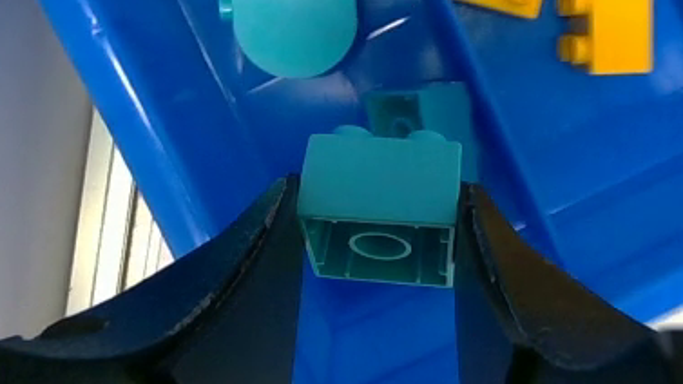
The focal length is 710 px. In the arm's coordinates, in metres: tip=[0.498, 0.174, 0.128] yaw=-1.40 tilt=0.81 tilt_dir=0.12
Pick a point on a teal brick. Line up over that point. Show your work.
Teal brick: pixel (381, 211)
Where the gripper would land: (380, 193)
Error right in the picture ≈ 0.001 m
Error up in the picture ≈ 0.000 m
Picture right, in the arm's axes = (cos(yaw), sin(yaw)) = (cos(-1.40), sin(-1.40)) = (0.170, -0.985)
Picture up, in the arm's axes = (-sin(yaw), cos(yaw)) = (0.985, 0.170)
Move = error right × picture right + error up × picture up = 0.001 × (0.170, -0.985) + 0.000 × (0.985, 0.170) = (0.000, -0.001) m
New position = tip + move = (0.498, 0.174) + (0.000, -0.001) = (0.498, 0.173) m
Length of the move = √(0.000² + (-0.001)²) = 0.001 m
Lined up before the move (within 0.02 m)? 0.001 < 0.02, so yes
